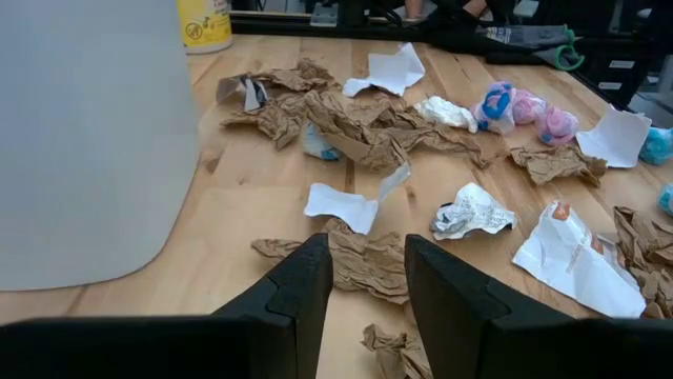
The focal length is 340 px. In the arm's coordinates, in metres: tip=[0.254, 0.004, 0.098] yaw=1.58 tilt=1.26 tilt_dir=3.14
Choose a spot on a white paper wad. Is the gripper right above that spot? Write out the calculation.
White paper wad: pixel (330, 201)
Where the gripper would land: below the image
Offset right in the image ≈ -0.015 m
Offset up in the image ≈ 0.139 m
Image right, in the arm's axes = (cos(yaw), sin(yaw)) = (cos(1.58), sin(1.58)) = (-0.009, 1.000)
Image up, in the arm's axes = (-sin(yaw), cos(yaw)) = (-1.000, -0.009)
Move = offset right · image right + offset up · image up = -0.015 · (-0.009, 1.000) + 0.139 · (-1.000, -0.009) = (-0.139, -0.016) m
Target = tip + move = (0.254, 0.004) + (-0.139, -0.016) = (0.115, -0.012) m
Distance to move = √((-0.139)² + (-0.016)²) = 0.140 m
Lined up (within 0.02 m)? 0.140 ≥ 0.02, so no
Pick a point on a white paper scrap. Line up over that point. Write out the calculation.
White paper scrap: pixel (564, 254)
Where the gripper would land: below the image
Offset right in the image ≈ 0.155 m
Offset up in the image ≈ 0.092 m
Image right, in the arm's axes = (cos(yaw), sin(yaw)) = (cos(1.58), sin(1.58)) = (-0.009, 1.000)
Image up, in the arm's axes = (-sin(yaw), cos(yaw)) = (-1.000, -0.009)
Move = offset right · image right + offset up · image up = 0.155 · (-0.009, 1.000) + 0.092 · (-1.000, -0.009) = (-0.093, 0.154) m
Target = tip + move = (0.254, 0.004) + (-0.093, 0.154) = (0.161, 0.158) m
Distance to move = √((-0.093)² + 0.154²) = 0.180 m
Lined up to begin with (within 0.02 m)? 0.180 ≥ 0.02, so no
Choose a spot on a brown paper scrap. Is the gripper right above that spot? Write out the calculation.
Brown paper scrap: pixel (559, 161)
Where the gripper would land: below the image
Offset right in the image ≈ 0.210 m
Offset up in the image ≈ 0.210 m
Image right, in the arm's axes = (cos(yaw), sin(yaw)) = (cos(1.58), sin(1.58)) = (-0.009, 1.000)
Image up, in the arm's axes = (-sin(yaw), cos(yaw)) = (-1.000, -0.009)
Move = offset right · image right + offset up · image up = 0.210 · (-0.009, 1.000) + 0.210 · (-1.000, -0.009) = (-0.212, 0.208) m
Target = tip + move = (0.254, 0.004) + (-0.212, 0.208) = (0.042, 0.212) m
Distance to move = √((-0.212)² + 0.208²) = 0.297 m
Lined up (within 0.02 m)? 0.297 ≥ 0.02, so no
